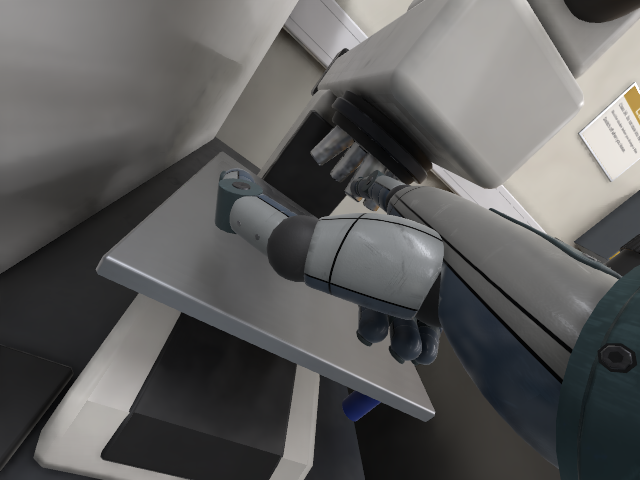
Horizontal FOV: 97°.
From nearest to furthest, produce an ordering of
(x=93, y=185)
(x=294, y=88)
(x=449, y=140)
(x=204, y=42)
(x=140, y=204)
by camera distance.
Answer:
(x=449, y=140)
(x=93, y=185)
(x=204, y=42)
(x=140, y=204)
(x=294, y=88)

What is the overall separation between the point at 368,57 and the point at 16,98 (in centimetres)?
22.6

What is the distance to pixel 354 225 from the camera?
83 millimetres

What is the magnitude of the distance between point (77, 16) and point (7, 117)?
2.47 inches

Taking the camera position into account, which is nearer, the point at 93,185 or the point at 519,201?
the point at 93,185

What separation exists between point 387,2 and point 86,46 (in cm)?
97.0

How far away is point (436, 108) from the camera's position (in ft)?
0.48

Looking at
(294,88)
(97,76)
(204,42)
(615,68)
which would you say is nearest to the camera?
(97,76)

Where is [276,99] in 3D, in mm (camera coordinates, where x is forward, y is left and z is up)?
(937, 145, 468)

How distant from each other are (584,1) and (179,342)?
0.32 metres

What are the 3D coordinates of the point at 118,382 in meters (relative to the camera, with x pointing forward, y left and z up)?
(0.182, 0.130, -0.092)

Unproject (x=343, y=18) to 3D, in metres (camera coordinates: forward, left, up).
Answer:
(0.812, -0.068, 0.639)

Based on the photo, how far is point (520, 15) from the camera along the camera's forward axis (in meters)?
0.13

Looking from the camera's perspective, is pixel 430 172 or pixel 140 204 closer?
pixel 140 204

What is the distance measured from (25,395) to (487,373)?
0.26 meters

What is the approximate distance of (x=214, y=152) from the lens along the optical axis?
79.4 centimetres

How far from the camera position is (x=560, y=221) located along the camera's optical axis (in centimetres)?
127.5

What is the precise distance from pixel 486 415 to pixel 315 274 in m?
0.36

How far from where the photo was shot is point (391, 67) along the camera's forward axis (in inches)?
5.95

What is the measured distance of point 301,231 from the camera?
8.7 cm

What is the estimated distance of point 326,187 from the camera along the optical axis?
14.95 inches

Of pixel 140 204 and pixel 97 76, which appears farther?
pixel 140 204

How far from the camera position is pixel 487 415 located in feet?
1.05
